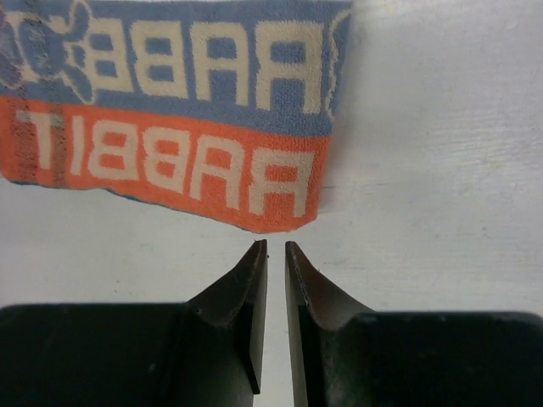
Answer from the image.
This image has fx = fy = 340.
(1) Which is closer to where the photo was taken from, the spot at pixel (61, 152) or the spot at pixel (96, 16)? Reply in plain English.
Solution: Closer: the spot at pixel (96, 16)
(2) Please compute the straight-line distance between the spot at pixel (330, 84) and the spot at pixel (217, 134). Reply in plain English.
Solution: ~2.7 inches
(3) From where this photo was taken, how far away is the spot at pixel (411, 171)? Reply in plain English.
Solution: I'd say 7.6 inches.
